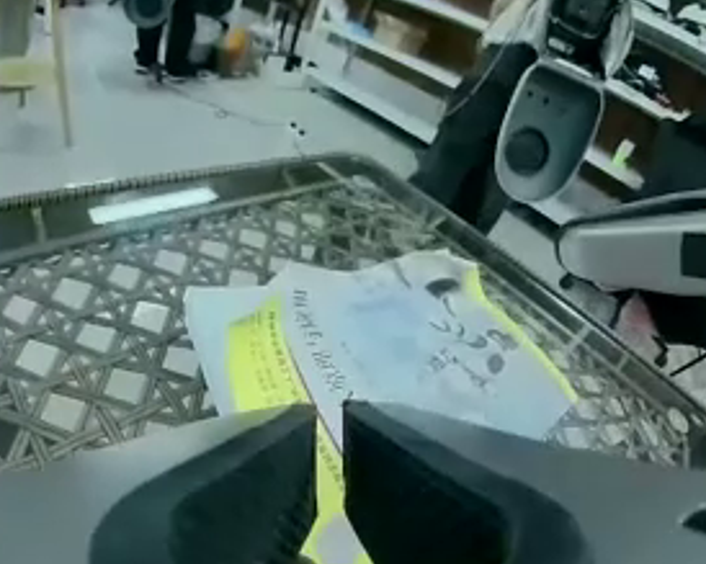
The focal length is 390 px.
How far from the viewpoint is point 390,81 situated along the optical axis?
10.297ft

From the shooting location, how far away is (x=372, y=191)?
519mm

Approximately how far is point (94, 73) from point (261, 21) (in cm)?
233.0

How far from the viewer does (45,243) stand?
0.841 ft

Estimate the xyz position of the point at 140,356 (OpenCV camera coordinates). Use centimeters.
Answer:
(-13.5, 5.2, 23.4)

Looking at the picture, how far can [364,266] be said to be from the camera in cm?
39.6

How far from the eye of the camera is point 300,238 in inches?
15.25

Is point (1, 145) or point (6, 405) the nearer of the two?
point (6, 405)

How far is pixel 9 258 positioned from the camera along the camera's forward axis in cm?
23.4

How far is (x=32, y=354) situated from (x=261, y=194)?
10.86 inches

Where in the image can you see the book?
(398,330)

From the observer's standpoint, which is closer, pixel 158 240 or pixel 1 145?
pixel 158 240

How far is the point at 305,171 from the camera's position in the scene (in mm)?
485

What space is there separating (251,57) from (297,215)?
9.926ft

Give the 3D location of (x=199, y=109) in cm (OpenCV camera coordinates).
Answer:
(-90.7, -99.9, 204.6)

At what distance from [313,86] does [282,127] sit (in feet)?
3.895

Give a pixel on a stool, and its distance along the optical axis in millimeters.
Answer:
[27, 73], 1143 millimeters

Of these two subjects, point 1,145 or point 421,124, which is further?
point 421,124

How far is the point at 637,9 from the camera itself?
5.200 ft
